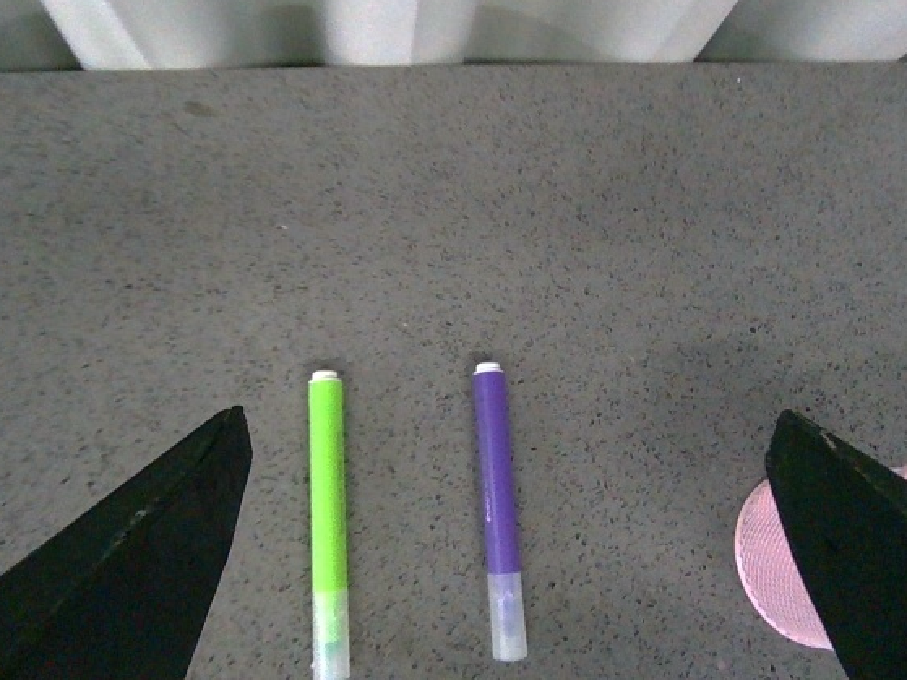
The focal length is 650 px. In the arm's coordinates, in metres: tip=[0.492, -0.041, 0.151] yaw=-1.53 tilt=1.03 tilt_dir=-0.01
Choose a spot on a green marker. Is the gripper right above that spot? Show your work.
Green marker: at (328, 510)
Going straight down, the gripper lands at: (411, 577)
Error right in the image ≈ -0.040 m
Error up in the image ≈ 0.026 m
Image right, in the arm's axes = (cos(yaw), sin(yaw)) = (cos(-1.53), sin(-1.53)) = (0.041, -0.999)
Image up, in the arm's axes = (-sin(yaw), cos(yaw)) = (0.999, 0.041)
Move = error right × image right + error up × image up = -0.040 × (0.041, -0.999) + 0.026 × (0.999, 0.041) = (0.024, 0.041) m
New position = tip + move = (0.492, -0.041) + (0.024, 0.041) = (0.516, 0.000) m
Distance to move = √(0.024² + 0.041²) = 0.048 m
Lined up (within 0.02 m)? 0.048 ≥ 0.02, so no
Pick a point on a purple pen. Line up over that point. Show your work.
Purple pen: at (495, 500)
Going straight down, the gripper lands at: (411, 577)
Error right in the image ≈ 0.036 m
Error up in the image ≈ 0.033 m
Image right, in the arm's axes = (cos(yaw), sin(yaw)) = (cos(-1.53), sin(-1.53)) = (0.041, -0.999)
Image up, in the arm's axes = (-sin(yaw), cos(yaw)) = (0.999, 0.041)
Move = error right × image right + error up × image up = 0.036 × (0.041, -0.999) + 0.033 × (0.999, 0.041) = (0.034, -0.035) m
New position = tip + move = (0.492, -0.041) + (0.034, -0.035) = (0.526, -0.076) m
Distance to move = √(0.034² + (-0.035)²) = 0.049 m
Already lined up (within 0.02 m)? 0.049 ≥ 0.02, so no
